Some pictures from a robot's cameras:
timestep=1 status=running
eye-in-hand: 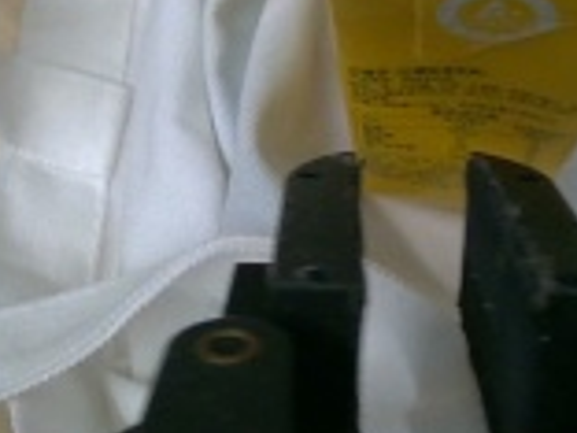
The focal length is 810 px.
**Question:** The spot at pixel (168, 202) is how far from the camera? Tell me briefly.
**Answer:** About 17 cm from the camera.

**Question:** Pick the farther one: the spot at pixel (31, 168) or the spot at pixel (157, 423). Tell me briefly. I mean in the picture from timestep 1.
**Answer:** Probably the spot at pixel (31, 168).

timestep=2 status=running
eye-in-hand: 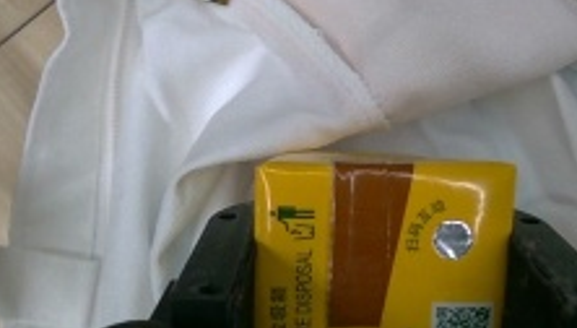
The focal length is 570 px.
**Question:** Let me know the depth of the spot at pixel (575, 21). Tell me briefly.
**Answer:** Its depth is about 17 cm.

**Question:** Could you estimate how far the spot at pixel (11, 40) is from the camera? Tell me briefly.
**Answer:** It's 21 cm away.

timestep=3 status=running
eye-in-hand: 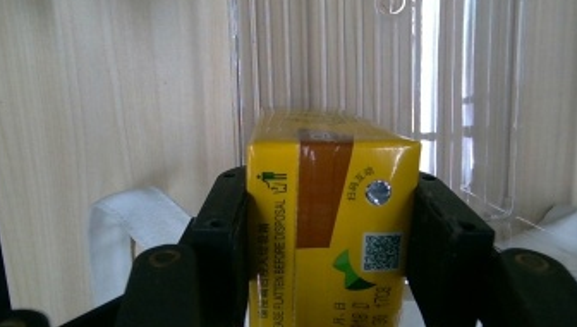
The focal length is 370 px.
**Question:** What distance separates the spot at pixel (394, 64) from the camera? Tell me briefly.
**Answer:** Maybe 21 cm.

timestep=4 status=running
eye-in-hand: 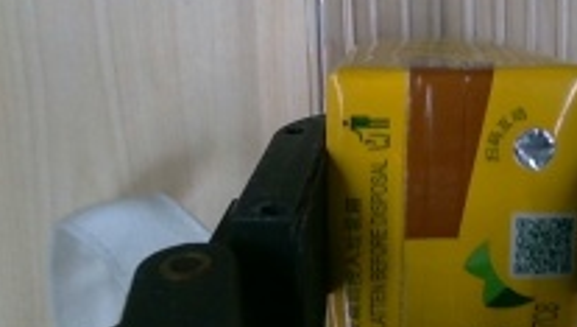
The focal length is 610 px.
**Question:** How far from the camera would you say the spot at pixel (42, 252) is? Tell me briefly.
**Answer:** The depth is 23 cm.

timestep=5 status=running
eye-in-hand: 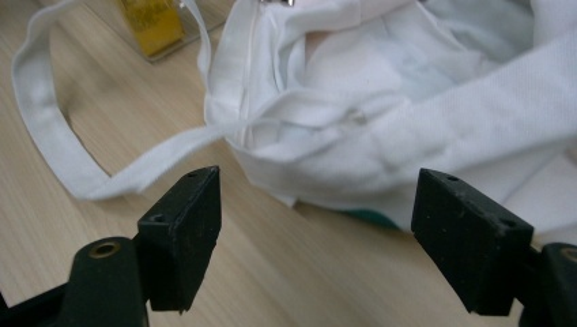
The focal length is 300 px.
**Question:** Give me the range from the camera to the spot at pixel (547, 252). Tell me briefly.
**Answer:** Estimated at 6 cm.

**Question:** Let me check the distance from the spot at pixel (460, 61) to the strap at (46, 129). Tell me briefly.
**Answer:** They're about 32 cm apart.

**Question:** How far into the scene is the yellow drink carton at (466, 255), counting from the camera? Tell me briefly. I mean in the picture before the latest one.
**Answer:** The yellow drink carton at (466, 255) sits about 8 cm away.

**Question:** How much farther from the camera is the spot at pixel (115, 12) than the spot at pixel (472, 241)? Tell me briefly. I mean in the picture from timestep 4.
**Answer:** Around 13 cm, I think.

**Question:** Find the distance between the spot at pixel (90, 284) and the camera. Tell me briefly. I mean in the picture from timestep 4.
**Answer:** Close to 22 cm.

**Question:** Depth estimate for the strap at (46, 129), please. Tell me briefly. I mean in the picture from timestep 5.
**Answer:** Depth: 21 cm.

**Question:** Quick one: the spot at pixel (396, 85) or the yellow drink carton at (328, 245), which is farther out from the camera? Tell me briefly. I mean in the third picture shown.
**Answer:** The spot at pixel (396, 85) is the farther one.

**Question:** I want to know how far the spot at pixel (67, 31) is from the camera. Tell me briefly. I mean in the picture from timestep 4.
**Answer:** It's roughly 21 cm from the lens.

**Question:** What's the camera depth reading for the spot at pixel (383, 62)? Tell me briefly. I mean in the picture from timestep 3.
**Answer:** I'd say 21 cm.

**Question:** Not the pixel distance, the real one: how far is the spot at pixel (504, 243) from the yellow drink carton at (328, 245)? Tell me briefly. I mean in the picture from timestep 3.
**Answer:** About 18 cm apart.

